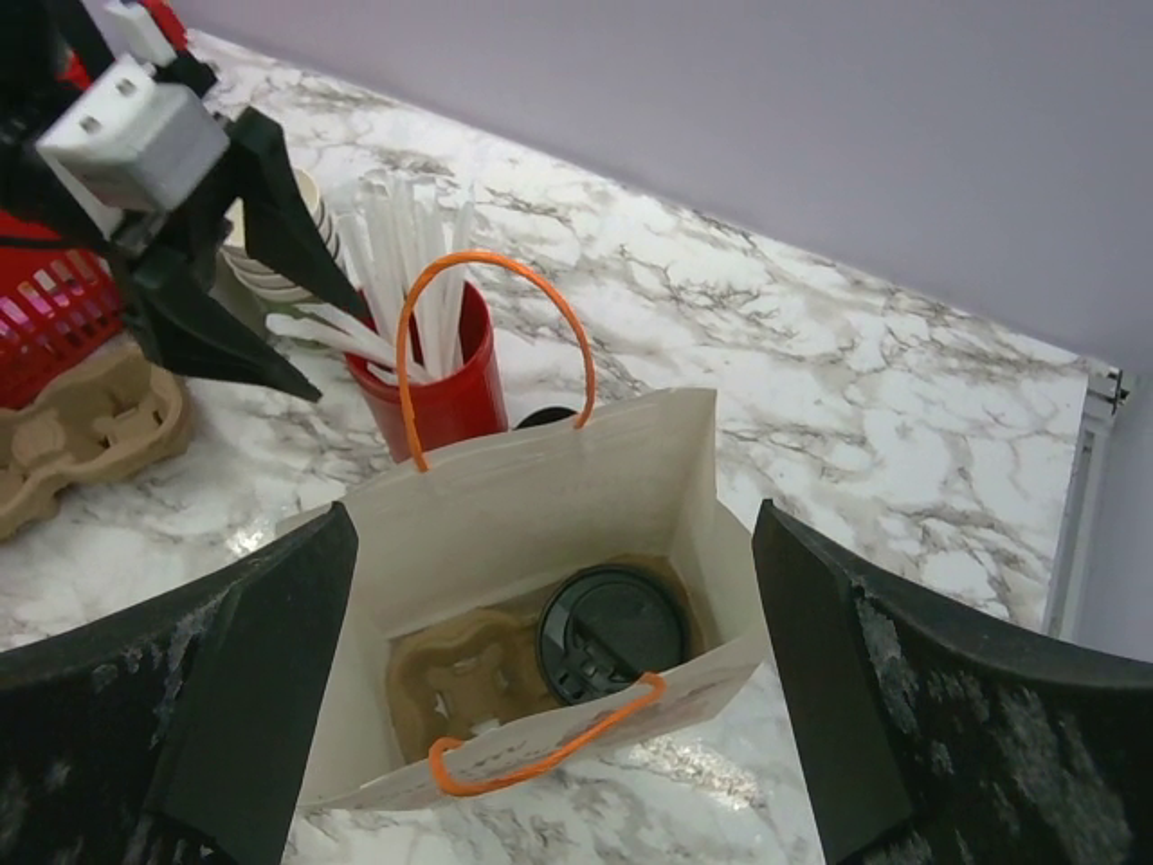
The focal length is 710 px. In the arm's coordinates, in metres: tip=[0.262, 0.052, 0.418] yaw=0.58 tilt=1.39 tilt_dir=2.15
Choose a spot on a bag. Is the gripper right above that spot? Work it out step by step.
Bag: at (510, 512)
Going straight down, the gripper lands at: (565, 747)
Gap right in the picture ≈ -0.028 m
Gap up in the picture ≈ 0.096 m
Picture right, in the arm's axes = (cos(yaw), sin(yaw)) = (cos(0.58), sin(0.58)) = (0.836, 0.548)
Picture up, in the arm's axes = (-sin(yaw), cos(yaw)) = (-0.548, 0.836)
Move = gap right × picture right + gap up × picture up = -0.028 × (0.836, 0.548) + 0.096 × (-0.548, 0.836) = (-0.076, 0.065) m
Target = tip + move = (0.262, 0.052) + (-0.076, 0.065) = (0.186, 0.117) m
Distance to move = √((-0.076)² + 0.065²) = 0.100 m
Lined up (within 0.02 m)? 0.100 ≥ 0.02, so no
